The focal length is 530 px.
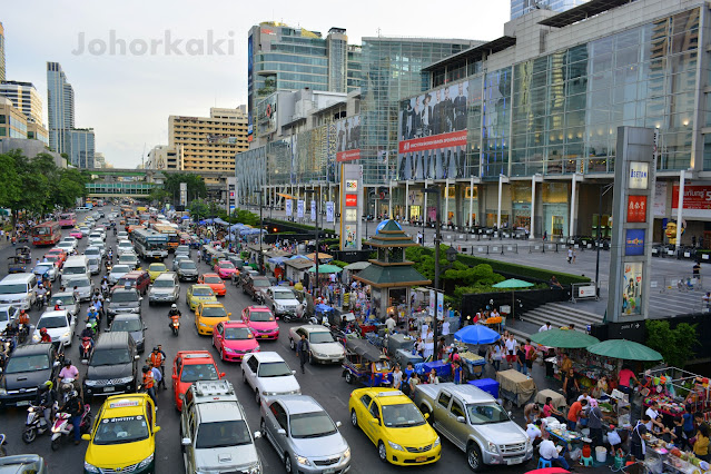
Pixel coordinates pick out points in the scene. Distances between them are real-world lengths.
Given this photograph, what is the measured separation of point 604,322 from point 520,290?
656cm

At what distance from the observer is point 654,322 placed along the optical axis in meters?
20.3

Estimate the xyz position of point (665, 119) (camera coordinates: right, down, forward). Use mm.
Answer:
(27025, -10219, 45719)

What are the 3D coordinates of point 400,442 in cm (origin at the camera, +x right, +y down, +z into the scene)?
(104, 479, 1225)

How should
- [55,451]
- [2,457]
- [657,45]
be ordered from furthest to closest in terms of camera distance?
1. [657,45]
2. [55,451]
3. [2,457]

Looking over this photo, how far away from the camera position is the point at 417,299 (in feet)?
94.3

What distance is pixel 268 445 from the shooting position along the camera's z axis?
13.5 m

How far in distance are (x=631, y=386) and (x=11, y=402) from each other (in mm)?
19144

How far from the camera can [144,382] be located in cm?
1587

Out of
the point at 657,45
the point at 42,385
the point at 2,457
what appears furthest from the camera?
the point at 657,45

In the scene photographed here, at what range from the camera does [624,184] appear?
20.5 m

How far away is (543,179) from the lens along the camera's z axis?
59812 mm

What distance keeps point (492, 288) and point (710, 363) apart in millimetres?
10081

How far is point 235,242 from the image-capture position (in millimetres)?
61875

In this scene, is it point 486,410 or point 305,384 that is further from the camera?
point 305,384

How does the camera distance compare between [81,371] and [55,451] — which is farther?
[81,371]

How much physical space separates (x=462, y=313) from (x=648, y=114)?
32.9m

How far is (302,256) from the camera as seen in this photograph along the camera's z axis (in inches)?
1524

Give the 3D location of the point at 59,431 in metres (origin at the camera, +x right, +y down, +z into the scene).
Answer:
(-7.33, 4.81, 13.01)

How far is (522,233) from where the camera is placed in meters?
62.5

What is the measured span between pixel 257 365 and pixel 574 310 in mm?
15843

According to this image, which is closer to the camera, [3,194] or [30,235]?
[3,194]

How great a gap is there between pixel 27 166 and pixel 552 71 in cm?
6746
